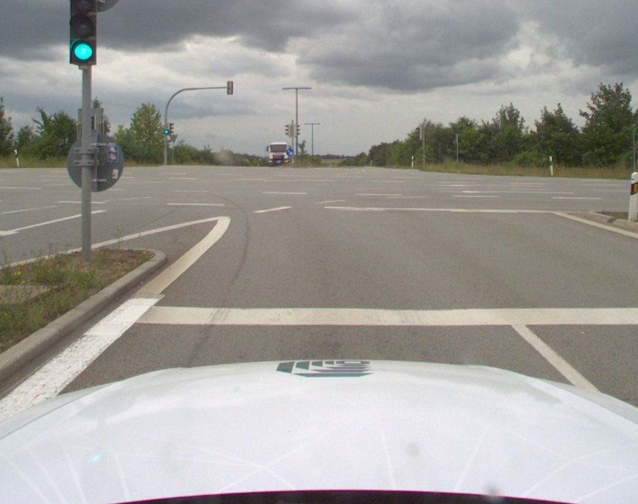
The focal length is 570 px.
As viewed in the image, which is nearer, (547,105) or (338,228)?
(338,228)

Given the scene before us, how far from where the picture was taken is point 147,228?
412 inches

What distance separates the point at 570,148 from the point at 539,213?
109 ft

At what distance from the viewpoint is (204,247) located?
8700mm

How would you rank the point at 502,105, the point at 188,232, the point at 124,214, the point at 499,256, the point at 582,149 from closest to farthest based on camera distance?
the point at 499,256 < the point at 188,232 < the point at 124,214 < the point at 582,149 < the point at 502,105

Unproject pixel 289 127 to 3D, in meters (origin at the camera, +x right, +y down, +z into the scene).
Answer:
(-2.32, -9.49, 42.97)

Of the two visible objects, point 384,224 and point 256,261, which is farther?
point 384,224

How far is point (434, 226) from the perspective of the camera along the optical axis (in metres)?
11.1

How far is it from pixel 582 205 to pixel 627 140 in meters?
28.8

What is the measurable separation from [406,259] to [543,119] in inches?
1639

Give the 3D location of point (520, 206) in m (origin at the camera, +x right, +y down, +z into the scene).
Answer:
(5.16, -1.18, 14.66)

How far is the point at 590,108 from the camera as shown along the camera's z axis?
139 feet

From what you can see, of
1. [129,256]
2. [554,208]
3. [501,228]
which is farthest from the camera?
[554,208]

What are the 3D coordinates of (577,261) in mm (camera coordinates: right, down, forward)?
(3418, 95, 7715)

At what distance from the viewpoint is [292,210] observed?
1346cm

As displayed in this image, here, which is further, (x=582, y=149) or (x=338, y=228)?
(x=582, y=149)

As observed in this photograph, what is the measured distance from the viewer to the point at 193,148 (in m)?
58.1

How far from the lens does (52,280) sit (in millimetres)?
5393

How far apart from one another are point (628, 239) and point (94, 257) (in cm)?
823

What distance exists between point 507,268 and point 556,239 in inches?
112

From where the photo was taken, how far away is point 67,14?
635 centimetres

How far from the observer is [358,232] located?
10387 mm

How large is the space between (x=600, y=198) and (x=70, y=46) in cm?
1573
